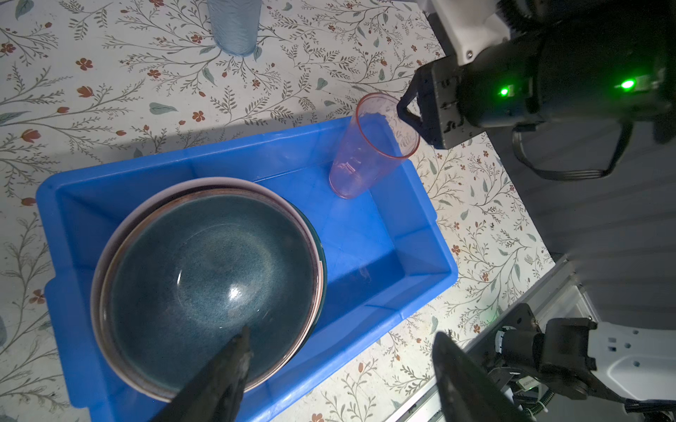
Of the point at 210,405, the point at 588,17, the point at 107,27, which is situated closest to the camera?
the point at 210,405

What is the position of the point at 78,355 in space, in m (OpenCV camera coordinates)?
(-0.184, 0.095, 0.168)

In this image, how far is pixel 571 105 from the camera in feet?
0.452

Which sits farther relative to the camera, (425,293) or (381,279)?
(381,279)

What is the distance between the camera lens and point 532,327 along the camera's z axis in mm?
450

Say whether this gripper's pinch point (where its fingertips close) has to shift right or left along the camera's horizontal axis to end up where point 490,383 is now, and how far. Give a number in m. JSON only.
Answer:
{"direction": "right", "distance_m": 0.045}

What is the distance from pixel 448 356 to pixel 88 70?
1.572 ft

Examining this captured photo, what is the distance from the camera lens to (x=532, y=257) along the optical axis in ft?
1.681

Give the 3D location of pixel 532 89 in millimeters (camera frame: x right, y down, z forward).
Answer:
(122, -72, 149)

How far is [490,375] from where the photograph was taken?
38.5cm

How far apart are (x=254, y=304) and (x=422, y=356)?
278 millimetres

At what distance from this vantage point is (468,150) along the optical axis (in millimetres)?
537

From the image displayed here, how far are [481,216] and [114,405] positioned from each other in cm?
57.4

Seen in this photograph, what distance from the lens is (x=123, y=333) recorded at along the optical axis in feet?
0.502

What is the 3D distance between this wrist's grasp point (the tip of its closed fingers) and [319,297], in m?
0.113

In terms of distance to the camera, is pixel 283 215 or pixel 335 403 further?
pixel 335 403

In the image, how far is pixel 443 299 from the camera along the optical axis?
1.333 feet

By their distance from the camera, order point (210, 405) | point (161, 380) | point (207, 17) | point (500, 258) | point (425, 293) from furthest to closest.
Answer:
point (500, 258)
point (207, 17)
point (425, 293)
point (161, 380)
point (210, 405)

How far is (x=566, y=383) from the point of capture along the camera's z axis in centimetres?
31.5

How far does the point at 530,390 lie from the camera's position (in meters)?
0.413

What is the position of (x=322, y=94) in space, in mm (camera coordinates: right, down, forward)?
(-29, -199, 435)

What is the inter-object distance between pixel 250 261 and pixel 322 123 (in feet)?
0.576

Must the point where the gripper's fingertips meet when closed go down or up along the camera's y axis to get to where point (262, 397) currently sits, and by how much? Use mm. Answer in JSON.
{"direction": "down", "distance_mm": 107}

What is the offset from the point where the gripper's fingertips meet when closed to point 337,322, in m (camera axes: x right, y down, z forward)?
(-0.001, 0.089, 0.224)

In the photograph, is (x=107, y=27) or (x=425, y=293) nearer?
(x=425, y=293)

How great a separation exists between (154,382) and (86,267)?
0.110 metres

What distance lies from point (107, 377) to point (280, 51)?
463 mm
